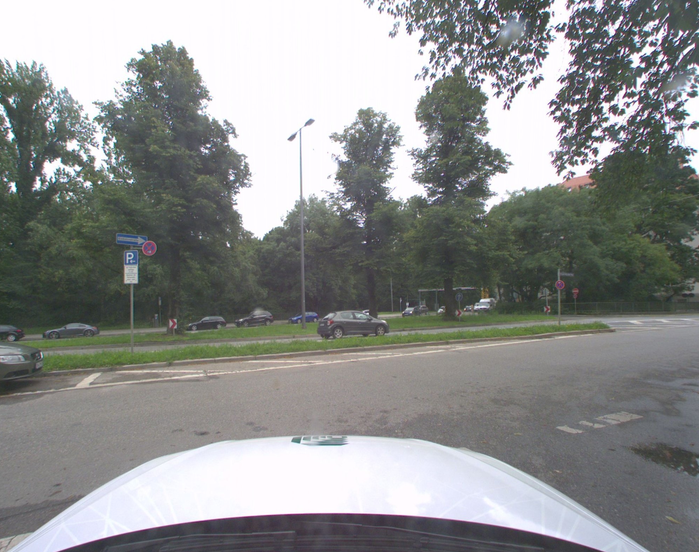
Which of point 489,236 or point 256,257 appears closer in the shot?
point 489,236

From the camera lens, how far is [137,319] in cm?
4089

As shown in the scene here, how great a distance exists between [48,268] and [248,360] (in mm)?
40203

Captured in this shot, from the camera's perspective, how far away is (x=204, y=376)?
7.22 metres

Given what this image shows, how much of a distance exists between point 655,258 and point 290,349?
45.5 meters

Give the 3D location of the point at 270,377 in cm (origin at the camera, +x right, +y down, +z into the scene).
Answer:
(-178, 221, 724)

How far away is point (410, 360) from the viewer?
948 cm

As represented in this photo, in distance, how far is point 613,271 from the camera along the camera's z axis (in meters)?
37.6

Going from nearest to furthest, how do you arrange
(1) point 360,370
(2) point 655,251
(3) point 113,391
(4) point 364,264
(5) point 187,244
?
(3) point 113,391
(1) point 360,370
(5) point 187,244
(4) point 364,264
(2) point 655,251

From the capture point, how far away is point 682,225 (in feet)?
153

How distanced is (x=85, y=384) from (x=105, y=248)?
52.5 feet

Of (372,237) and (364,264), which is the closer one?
(364,264)

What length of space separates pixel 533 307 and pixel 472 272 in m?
19.7

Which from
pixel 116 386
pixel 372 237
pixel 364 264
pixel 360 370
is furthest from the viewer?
pixel 372 237

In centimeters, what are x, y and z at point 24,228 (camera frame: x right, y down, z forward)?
(-3653, -537, 3521)

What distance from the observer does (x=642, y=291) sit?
46.1 meters

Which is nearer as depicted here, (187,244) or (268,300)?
(187,244)

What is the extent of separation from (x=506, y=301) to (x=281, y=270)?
3205 centimetres

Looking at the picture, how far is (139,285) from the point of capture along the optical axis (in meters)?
40.2

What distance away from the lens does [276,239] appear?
52.8 m

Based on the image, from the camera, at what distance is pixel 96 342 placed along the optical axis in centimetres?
1527

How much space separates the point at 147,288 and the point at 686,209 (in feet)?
228

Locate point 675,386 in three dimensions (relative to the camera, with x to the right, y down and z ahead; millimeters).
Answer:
(5895, 2015, 6758)
